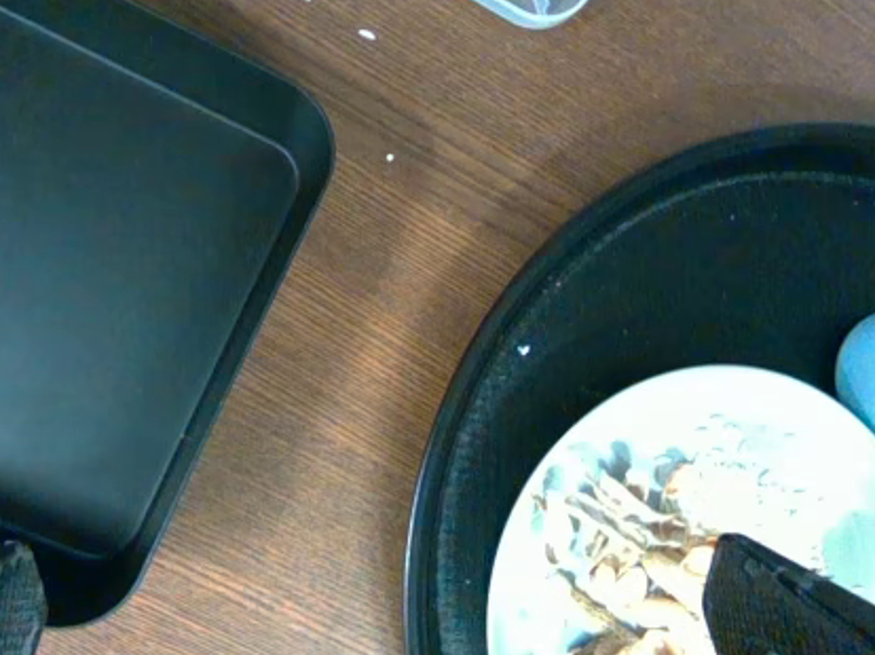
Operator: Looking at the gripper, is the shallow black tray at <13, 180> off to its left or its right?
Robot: left
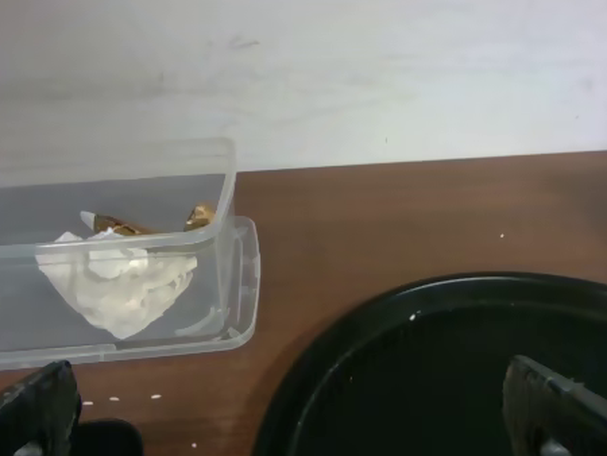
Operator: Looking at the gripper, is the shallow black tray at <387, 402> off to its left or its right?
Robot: right
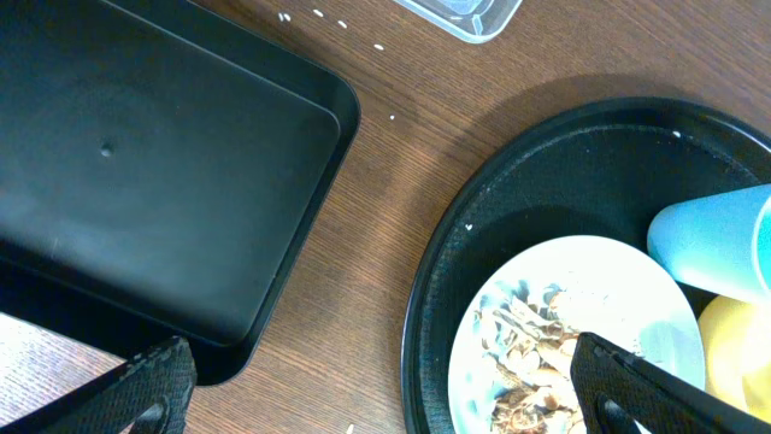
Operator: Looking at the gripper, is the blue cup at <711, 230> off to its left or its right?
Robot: right
